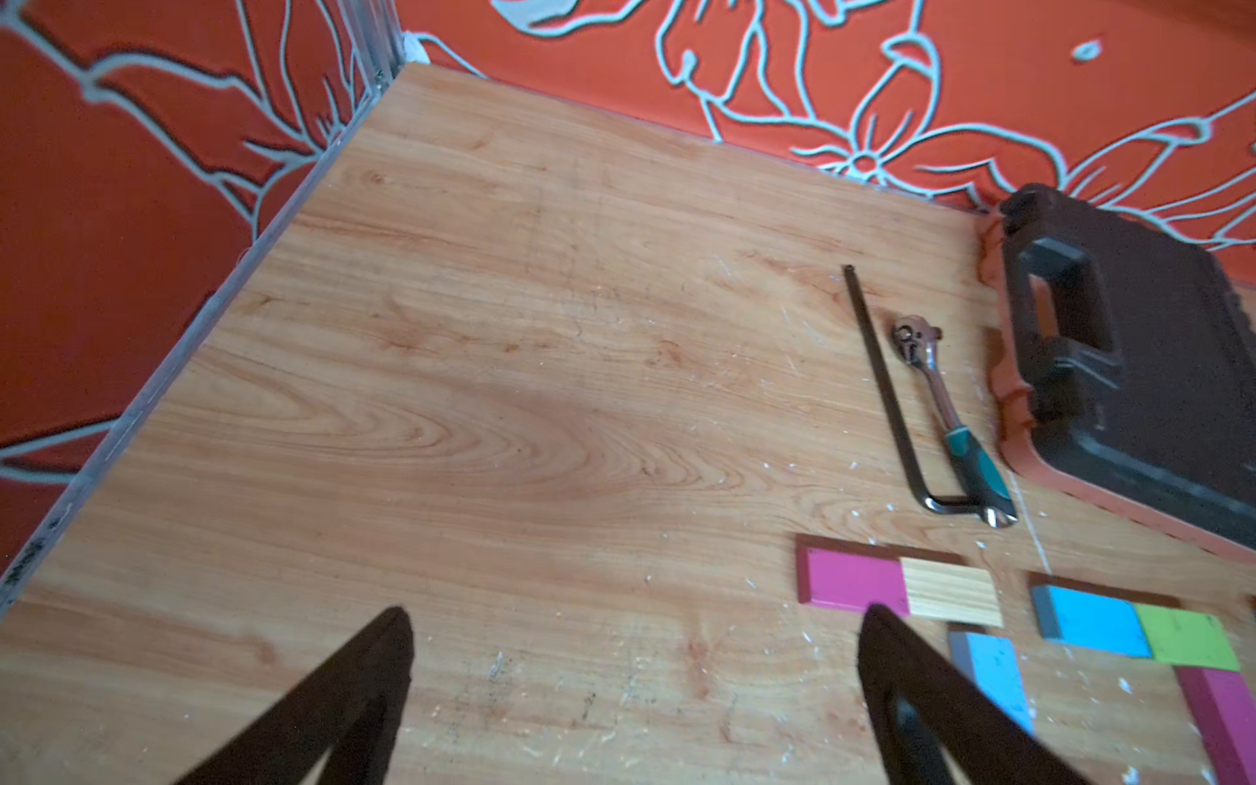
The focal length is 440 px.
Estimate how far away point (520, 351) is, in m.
0.302
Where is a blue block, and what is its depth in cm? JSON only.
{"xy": [1079, 619], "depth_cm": 26.5}
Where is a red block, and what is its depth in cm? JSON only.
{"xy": [844, 581], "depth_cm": 25.1}
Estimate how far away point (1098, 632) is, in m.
0.263
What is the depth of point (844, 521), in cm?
28.4
